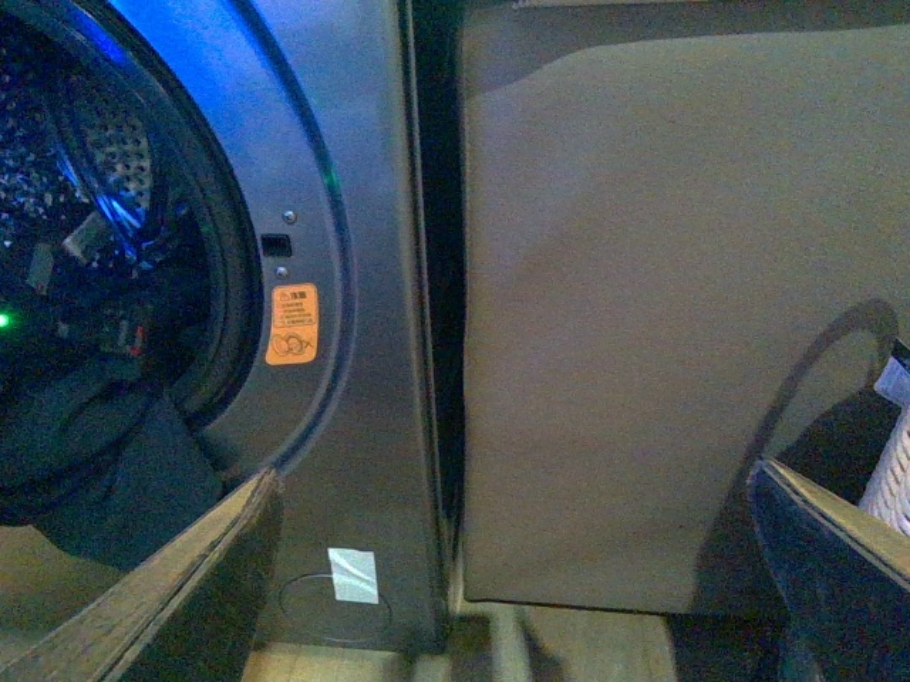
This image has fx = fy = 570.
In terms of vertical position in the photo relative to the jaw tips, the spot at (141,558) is further down.
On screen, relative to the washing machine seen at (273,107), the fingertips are lower.
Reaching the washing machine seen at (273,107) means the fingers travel 106mm to the left, 31mm up and 248mm forward.
